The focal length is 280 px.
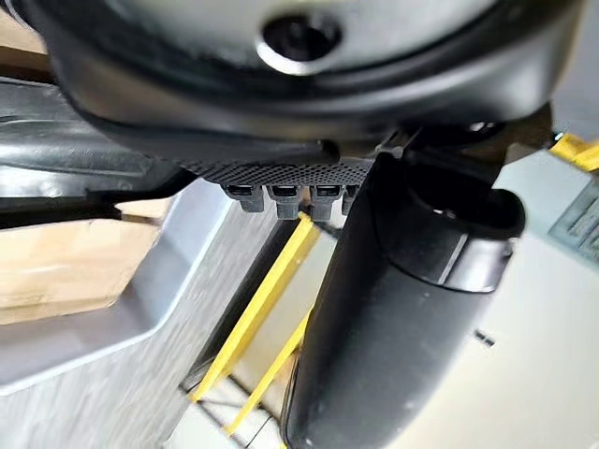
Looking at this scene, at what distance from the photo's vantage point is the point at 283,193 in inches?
5.80

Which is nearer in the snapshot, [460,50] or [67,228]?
[460,50]

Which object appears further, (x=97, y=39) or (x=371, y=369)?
(x=371, y=369)

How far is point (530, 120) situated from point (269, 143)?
47 mm

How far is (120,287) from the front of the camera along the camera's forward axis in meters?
0.505

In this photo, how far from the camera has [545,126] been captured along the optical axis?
0.159 ft

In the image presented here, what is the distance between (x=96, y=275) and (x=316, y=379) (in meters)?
0.509

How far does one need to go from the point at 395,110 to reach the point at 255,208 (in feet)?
0.442

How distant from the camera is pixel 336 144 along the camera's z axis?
0.193ft

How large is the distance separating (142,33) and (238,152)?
0.025 m

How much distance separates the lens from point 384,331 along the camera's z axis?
6.0 centimetres

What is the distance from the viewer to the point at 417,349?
0.199 feet

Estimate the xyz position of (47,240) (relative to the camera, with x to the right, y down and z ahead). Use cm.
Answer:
(-32.8, 0.6, 35.0)

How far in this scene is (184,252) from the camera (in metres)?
0.503

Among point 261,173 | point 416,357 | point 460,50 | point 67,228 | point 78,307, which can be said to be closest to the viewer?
point 460,50

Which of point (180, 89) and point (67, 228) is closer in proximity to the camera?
point (180, 89)

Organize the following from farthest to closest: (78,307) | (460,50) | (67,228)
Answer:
(78,307), (67,228), (460,50)

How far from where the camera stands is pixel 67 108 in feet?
0.895

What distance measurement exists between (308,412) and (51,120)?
34.3 cm

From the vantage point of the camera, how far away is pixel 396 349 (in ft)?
0.201

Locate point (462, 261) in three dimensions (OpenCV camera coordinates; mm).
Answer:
(27, 5, 51)

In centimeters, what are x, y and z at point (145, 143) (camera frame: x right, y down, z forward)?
(-3.4, -1.9, 5.9)
